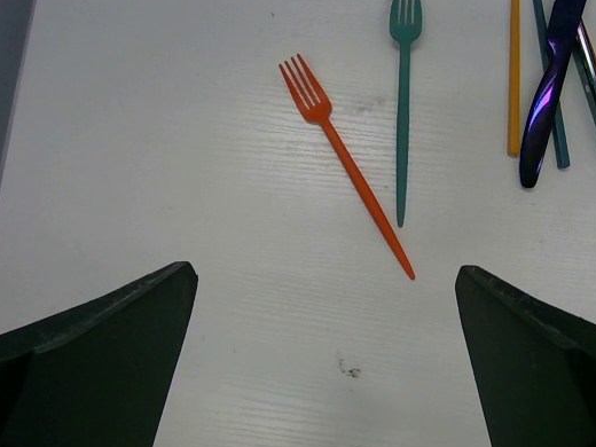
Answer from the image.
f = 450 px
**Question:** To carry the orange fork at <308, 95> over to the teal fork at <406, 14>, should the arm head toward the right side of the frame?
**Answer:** yes

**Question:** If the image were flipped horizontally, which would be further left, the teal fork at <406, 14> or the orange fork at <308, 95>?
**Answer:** the teal fork

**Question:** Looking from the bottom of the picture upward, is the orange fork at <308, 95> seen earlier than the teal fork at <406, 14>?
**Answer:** yes

